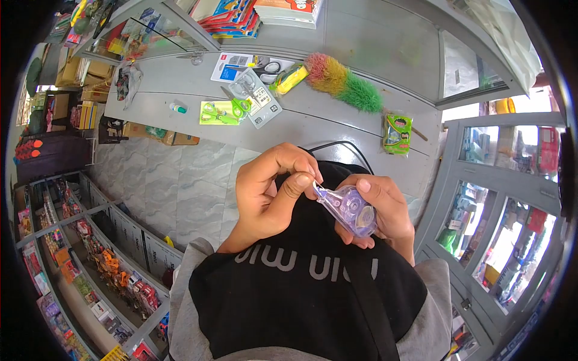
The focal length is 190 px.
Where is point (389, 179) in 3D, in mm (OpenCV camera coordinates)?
(103, 4, 176)

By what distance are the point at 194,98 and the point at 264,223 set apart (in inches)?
21.87

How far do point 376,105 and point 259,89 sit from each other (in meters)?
0.320

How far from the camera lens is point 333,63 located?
0.398 m

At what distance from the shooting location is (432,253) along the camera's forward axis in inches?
35.63

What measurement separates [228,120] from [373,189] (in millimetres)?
464

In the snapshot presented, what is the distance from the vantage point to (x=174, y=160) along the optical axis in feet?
4.809

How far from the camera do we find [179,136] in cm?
113.6

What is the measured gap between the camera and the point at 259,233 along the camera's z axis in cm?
17.0

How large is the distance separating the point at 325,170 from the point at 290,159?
24.3cm

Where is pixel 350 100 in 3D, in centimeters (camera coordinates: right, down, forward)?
(15.3, -19.5, 43.3)

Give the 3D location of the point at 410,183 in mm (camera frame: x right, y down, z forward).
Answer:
(364, 25, 480)

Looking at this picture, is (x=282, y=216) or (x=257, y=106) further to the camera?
(x=257, y=106)

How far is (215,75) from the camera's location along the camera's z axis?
49.6cm

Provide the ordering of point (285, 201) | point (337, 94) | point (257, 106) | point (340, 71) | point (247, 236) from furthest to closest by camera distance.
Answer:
point (257, 106) > point (337, 94) > point (340, 71) > point (247, 236) > point (285, 201)

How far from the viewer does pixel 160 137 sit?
1.031m

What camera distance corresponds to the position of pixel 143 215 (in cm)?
170.1

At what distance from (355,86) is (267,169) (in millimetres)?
393

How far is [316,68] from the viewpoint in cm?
39.8

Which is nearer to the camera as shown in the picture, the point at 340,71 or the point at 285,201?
the point at 285,201

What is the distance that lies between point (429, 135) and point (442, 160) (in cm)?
98.7

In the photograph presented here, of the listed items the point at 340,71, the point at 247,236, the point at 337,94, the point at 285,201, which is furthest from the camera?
the point at 337,94

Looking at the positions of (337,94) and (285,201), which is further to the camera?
(337,94)
